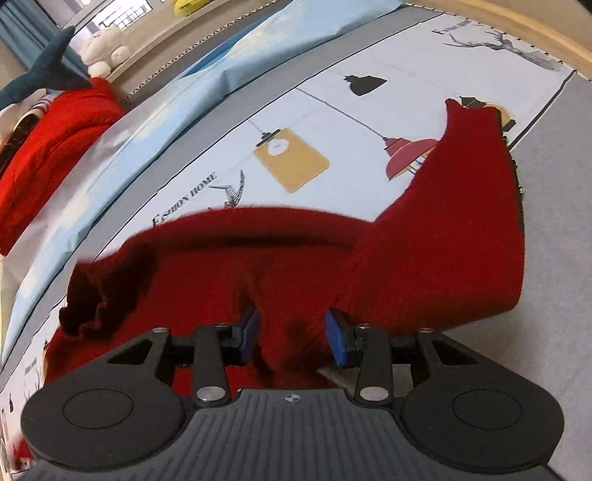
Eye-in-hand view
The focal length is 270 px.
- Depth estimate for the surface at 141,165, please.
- 486 mm.
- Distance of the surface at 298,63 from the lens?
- The surface at 298,63 sits about 457 mm away.
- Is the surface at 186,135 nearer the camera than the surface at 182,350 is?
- no
